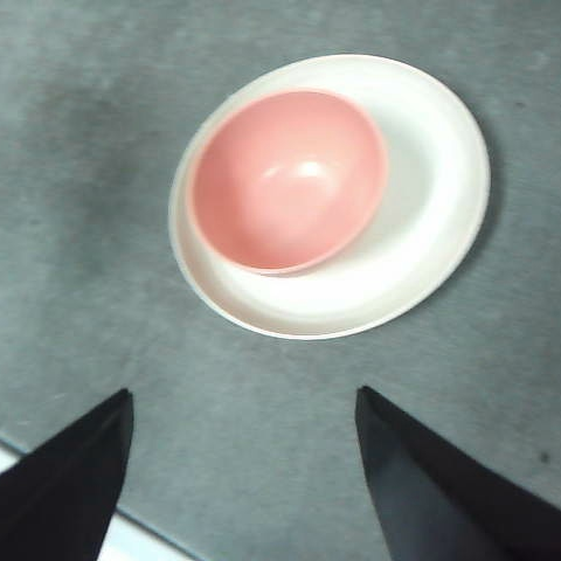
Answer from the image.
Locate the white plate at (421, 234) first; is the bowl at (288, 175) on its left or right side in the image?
Left
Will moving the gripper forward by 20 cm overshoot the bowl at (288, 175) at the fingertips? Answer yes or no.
No
